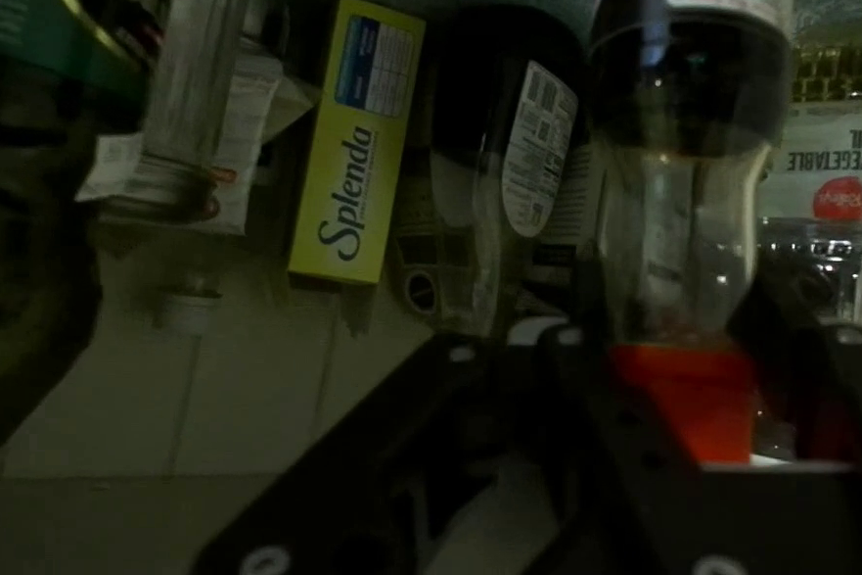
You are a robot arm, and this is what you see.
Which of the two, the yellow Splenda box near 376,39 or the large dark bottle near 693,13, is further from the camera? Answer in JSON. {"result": "yellow Splenda box"}
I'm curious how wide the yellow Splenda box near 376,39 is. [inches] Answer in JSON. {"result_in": 1.7}
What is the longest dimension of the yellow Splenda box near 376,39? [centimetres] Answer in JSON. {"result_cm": 14.4}
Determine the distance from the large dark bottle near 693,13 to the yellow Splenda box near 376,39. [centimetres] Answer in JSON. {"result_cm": 26.7}
